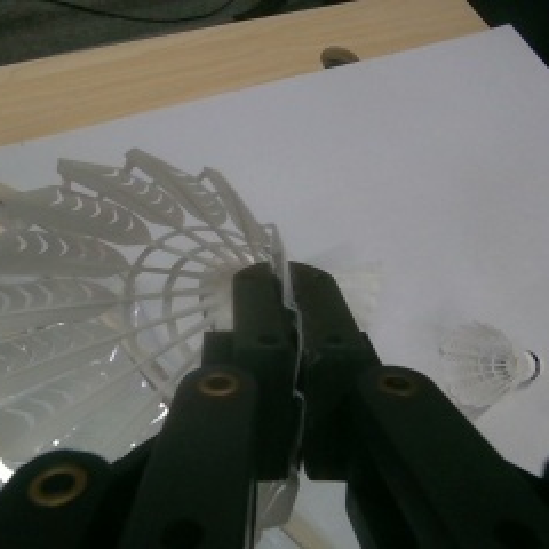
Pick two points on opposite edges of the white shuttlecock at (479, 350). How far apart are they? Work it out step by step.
True size ≈ 6.1 cm
Endpoints: (467, 326), (503, 394)
Size in the image = √((503 − 467)² + (394 − 326)²) = 77 px
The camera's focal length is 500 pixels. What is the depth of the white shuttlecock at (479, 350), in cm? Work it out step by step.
Depth = focal length × true size / size in the image = 500 × 6.1 / 77 = 39.6 cm
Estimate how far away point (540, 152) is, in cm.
53.3
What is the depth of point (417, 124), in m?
0.507
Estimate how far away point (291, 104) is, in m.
0.478
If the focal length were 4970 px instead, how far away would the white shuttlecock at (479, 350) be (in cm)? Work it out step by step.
Depth = focal length × true size / size in the image = 4970 × 6.1 / 77 = 393.7 cm
